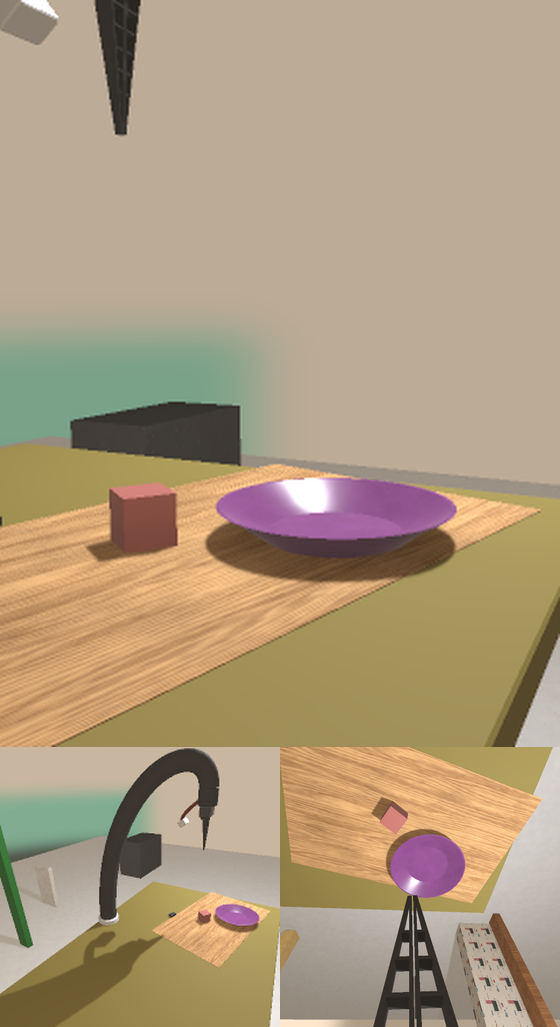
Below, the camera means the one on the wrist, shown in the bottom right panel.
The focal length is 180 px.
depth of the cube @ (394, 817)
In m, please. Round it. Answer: About 0.35 metres from the camera.
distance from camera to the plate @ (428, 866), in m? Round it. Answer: Roughly 0.46 metres from the viewpoint.
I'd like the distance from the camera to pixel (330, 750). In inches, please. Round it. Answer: About 12 inches.
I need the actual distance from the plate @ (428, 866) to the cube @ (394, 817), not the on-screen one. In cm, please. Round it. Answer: Best guess: 15 centimetres.
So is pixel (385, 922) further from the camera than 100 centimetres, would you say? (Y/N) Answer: Y
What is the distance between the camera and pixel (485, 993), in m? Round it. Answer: Looks like 1.46 metres.
